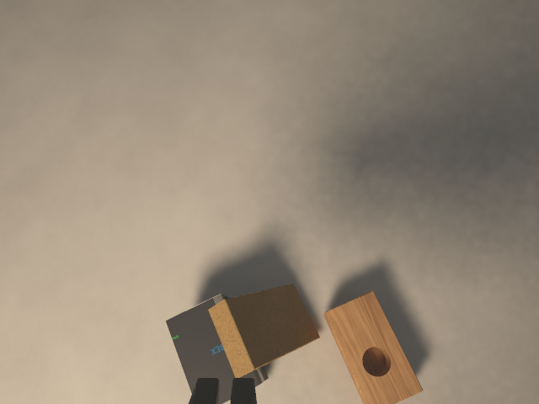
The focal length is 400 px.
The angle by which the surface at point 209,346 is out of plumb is 90°.
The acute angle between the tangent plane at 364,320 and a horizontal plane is 0°.
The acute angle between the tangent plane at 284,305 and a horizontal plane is 58°.
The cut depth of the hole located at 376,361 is 0.019 m.
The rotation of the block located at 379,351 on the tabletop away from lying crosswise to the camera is 67°.
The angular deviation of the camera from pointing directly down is 20°.
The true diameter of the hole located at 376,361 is 0.017 m.
